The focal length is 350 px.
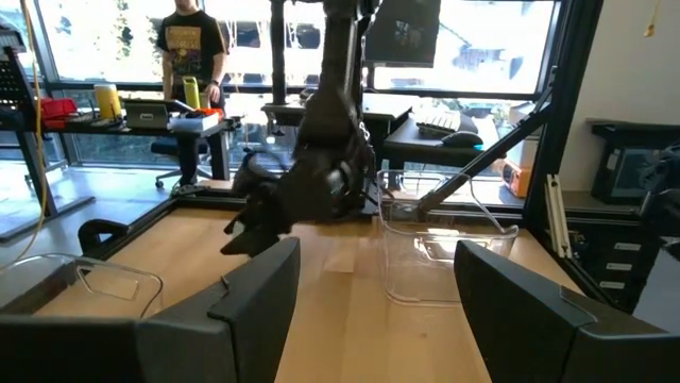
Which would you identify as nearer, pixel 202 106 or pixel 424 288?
pixel 424 288

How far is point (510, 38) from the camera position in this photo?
10.106ft

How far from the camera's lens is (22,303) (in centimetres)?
42.0

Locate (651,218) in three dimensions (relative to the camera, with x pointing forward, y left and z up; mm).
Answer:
(662, -602, -47)

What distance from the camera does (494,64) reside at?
3.171 m

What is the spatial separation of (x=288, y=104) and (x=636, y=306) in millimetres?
1095

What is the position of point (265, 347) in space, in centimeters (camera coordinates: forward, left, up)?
(7.6, 1.7, -3.4)

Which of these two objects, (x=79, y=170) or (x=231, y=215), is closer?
(x=231, y=215)

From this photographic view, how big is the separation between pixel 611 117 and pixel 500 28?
1215mm

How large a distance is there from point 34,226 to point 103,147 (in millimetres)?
1239

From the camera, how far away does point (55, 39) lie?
3.247 meters

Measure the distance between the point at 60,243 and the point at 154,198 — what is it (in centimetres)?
81.2

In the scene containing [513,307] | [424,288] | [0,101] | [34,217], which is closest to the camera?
[513,307]

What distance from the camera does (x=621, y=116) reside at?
2864mm

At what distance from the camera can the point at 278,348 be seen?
86 mm

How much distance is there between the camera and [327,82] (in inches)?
18.14

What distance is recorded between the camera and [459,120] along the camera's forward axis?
1.273m
